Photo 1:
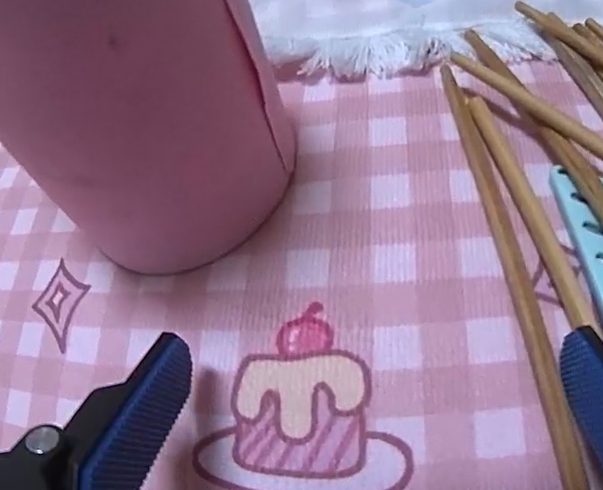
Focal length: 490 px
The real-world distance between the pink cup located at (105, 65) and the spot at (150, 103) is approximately 1.5 centimeters.
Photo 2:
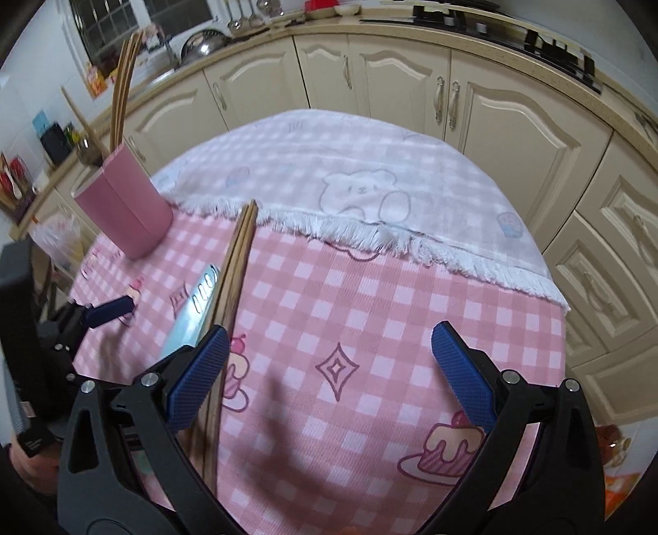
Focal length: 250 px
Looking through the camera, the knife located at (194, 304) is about 17.8 centimeters away.
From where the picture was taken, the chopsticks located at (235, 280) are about 18.3 centimeters away.
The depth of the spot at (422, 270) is 16.7 centimeters.
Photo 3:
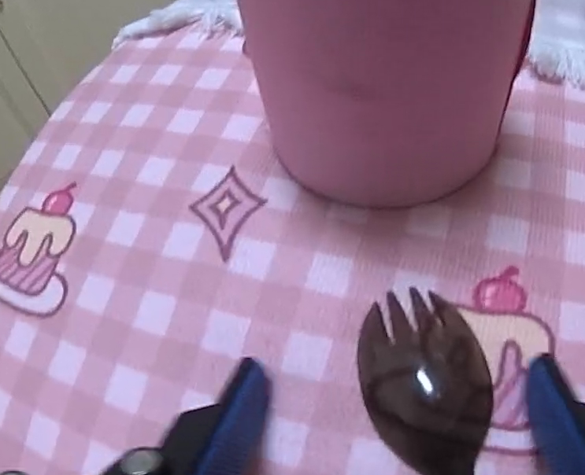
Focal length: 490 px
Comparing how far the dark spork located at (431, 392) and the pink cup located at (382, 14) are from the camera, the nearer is the pink cup.
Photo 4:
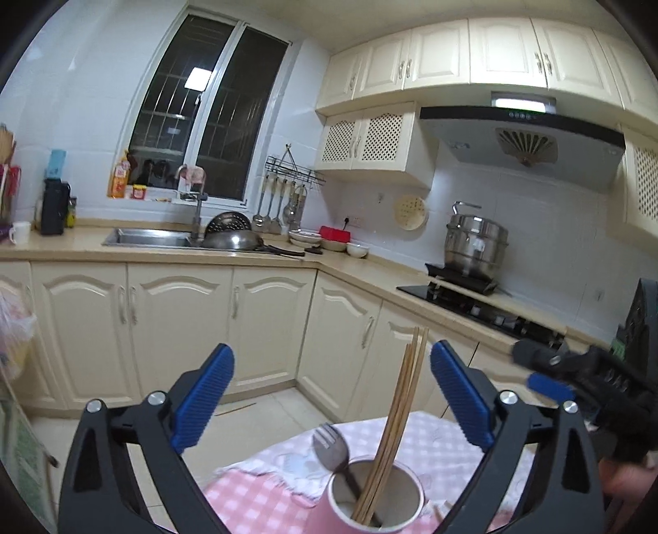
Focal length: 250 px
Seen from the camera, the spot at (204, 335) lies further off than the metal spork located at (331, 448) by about 77.4 centimeters.
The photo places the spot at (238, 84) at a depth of 120.8 centimeters.
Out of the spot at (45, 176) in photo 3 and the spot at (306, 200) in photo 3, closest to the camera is the spot at (306, 200) in photo 3.
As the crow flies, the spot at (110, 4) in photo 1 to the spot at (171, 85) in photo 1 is 2.5 centimeters.
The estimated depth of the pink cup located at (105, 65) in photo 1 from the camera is 8.9 centimeters.
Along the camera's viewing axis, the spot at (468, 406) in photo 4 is 7.1 centimeters out.
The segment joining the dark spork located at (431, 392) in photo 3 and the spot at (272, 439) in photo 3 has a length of 4.3 centimeters.
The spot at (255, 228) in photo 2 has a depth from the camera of 21.4 centimeters.
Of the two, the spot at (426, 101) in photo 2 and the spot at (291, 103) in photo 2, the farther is the spot at (291, 103) in photo 2.
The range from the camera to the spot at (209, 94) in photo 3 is 18.7 centimeters.
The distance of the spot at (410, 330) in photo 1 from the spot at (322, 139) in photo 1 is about 7.3 centimeters.
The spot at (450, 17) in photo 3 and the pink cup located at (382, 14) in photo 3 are 1.5 centimeters apart.
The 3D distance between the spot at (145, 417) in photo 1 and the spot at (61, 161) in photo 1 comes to 6.1 centimeters.
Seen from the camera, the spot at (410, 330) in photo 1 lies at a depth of 12.4 centimeters.
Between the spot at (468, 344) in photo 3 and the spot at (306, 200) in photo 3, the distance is 6.6 centimeters.
